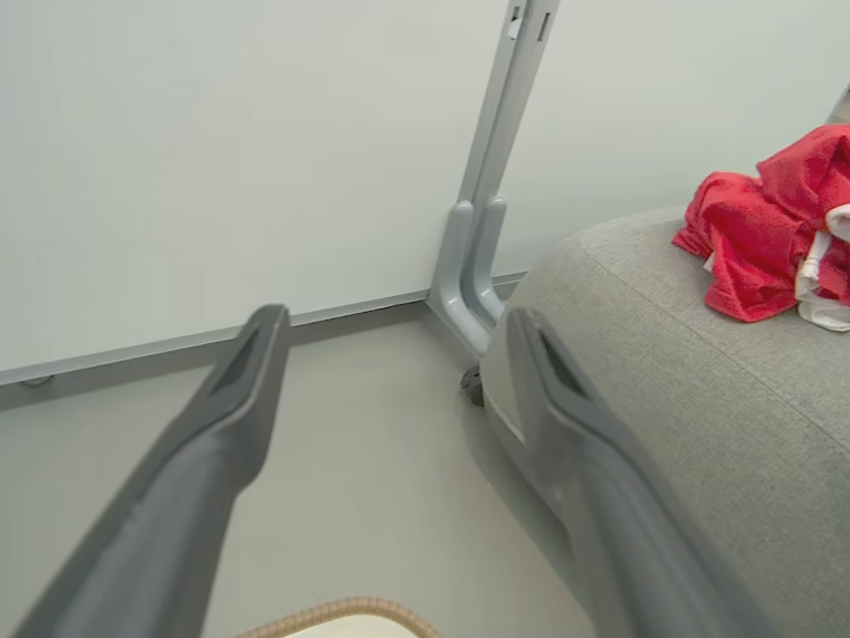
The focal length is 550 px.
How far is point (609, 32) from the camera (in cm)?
76.3
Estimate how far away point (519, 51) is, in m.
0.716
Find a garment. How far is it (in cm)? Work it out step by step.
Position in the image: (801, 235)
Opposite edges: (828, 327), (849, 126)
Size in the image = sqrt((849 - 828)^2 + (327 - 126)^2) = 202 px
Physical size ≈ 16.4 cm
Depth = focal length * physical size / size in the image = 550 * 16.4 / 202 = 44.7 cm
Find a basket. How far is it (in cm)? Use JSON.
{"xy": [364, 620], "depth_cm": 40.7}
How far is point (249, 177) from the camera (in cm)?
62.3
